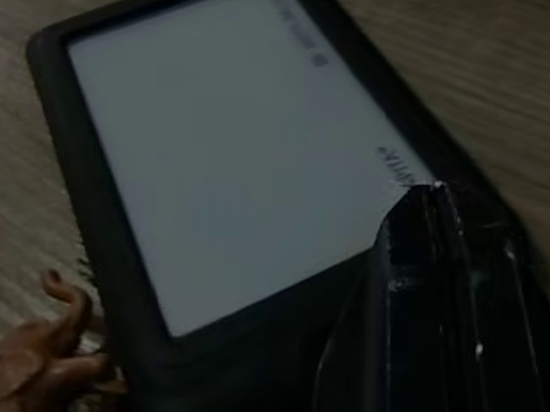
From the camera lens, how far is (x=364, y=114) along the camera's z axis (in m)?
0.14

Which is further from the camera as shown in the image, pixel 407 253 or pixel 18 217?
pixel 18 217

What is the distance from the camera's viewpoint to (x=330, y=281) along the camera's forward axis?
12.1 centimetres

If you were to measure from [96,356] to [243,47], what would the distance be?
2.88 inches

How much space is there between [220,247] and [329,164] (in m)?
0.03

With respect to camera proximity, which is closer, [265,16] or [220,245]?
[220,245]

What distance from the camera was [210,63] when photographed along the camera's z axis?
158 millimetres

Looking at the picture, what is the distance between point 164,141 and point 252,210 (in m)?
0.03

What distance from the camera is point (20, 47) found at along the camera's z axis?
17.8 cm

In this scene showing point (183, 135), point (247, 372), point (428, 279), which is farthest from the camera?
point (183, 135)

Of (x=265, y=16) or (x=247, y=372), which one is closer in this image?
(x=247, y=372)

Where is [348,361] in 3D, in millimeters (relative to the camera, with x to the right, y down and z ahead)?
(8, 16, 76)

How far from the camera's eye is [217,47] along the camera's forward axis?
6.30 inches

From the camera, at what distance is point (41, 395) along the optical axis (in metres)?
0.12

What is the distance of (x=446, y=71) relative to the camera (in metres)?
0.15

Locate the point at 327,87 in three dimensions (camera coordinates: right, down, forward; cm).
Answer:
(1.1, -2.5, 14.8)

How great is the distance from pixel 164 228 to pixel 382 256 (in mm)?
59

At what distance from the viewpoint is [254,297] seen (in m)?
0.12

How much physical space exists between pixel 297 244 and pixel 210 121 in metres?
0.04

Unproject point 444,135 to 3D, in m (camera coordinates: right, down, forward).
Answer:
(0.034, -0.014, 0.137)

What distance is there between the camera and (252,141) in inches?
5.62

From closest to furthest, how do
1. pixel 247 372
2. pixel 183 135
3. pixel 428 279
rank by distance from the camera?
pixel 428 279 < pixel 247 372 < pixel 183 135

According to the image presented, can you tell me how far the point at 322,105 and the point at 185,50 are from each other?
1.45 inches
